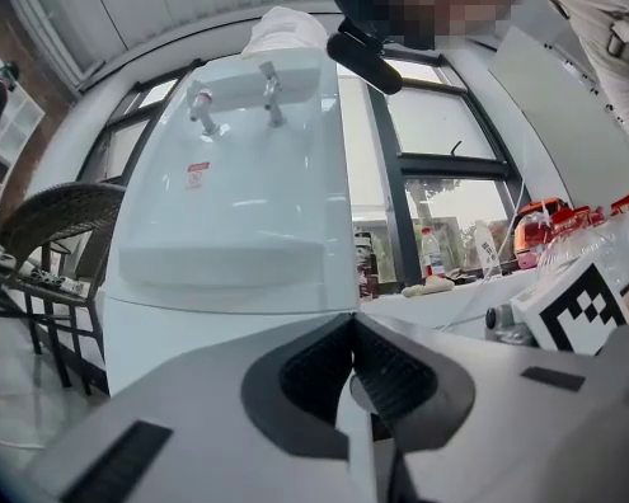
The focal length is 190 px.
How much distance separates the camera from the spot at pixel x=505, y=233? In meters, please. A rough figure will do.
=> 0.82m.
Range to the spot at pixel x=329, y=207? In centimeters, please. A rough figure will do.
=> 18cm.
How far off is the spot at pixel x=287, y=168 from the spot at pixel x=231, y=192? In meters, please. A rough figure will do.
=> 0.07m.
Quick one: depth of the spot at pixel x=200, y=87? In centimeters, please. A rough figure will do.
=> 24cm.
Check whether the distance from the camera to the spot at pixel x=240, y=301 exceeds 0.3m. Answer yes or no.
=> No.
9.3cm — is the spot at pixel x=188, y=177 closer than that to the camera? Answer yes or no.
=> No.
